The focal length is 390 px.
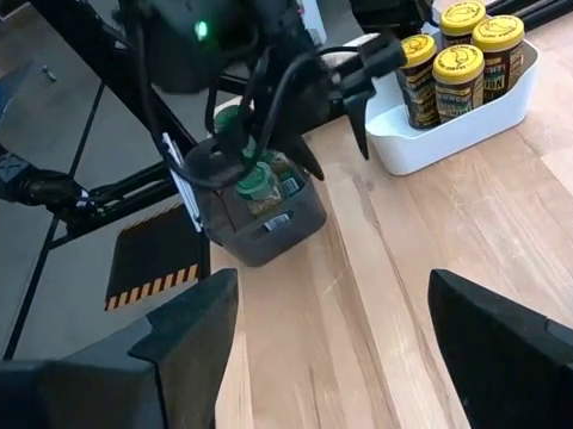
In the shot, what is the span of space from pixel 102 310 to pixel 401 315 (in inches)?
70.21

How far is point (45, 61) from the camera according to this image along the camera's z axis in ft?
14.92

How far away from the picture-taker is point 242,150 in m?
0.36

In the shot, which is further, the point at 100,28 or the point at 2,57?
the point at 2,57

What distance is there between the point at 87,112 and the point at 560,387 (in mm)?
3674

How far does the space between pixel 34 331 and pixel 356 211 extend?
2084 mm

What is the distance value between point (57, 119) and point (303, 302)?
3685 mm

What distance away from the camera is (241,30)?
280 millimetres

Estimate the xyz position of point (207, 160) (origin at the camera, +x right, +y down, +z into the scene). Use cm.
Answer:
(-11.2, -7.7, 55.1)

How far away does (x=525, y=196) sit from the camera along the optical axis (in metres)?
0.40

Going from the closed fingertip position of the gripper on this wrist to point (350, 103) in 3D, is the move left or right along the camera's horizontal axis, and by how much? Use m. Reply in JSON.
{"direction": "right", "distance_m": 0.042}

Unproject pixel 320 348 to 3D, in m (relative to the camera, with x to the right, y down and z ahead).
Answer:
(0.035, 0.138, 0.398)

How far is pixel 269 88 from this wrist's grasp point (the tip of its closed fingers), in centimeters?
21.9

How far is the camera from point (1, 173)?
1.933 feet

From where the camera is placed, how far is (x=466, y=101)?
0.41 meters

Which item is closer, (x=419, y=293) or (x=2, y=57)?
(x=419, y=293)

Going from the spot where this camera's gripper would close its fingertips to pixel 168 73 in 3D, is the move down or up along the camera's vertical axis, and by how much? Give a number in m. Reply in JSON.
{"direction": "up", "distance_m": 0.117}

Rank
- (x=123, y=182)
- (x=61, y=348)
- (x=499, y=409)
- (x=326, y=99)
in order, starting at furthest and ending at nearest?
(x=61, y=348) → (x=123, y=182) → (x=326, y=99) → (x=499, y=409)

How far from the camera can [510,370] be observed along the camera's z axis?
71mm

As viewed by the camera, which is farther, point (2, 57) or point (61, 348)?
point (2, 57)

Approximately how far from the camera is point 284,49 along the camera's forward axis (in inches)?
11.68

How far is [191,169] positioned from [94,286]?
5.540 feet

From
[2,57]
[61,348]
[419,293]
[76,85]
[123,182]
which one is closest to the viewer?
[419,293]

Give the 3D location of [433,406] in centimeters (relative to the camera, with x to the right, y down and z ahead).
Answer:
(12.6, 16.5, 32.6)

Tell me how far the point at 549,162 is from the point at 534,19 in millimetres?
252

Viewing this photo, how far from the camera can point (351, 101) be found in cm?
33.1

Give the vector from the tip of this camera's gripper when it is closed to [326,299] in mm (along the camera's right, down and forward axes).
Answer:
(31, 75, 319)
